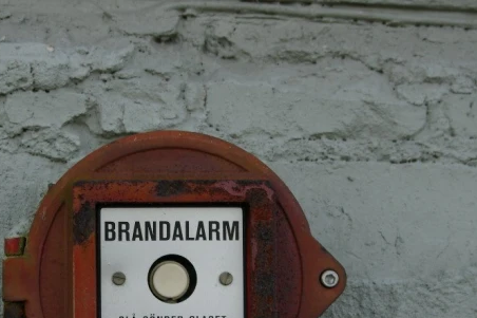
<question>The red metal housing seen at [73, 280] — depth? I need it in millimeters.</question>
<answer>707 mm.</answer>
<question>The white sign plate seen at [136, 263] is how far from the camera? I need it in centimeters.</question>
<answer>71.5 cm.</answer>
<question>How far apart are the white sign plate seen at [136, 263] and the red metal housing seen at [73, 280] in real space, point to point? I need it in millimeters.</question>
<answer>37 mm.</answer>
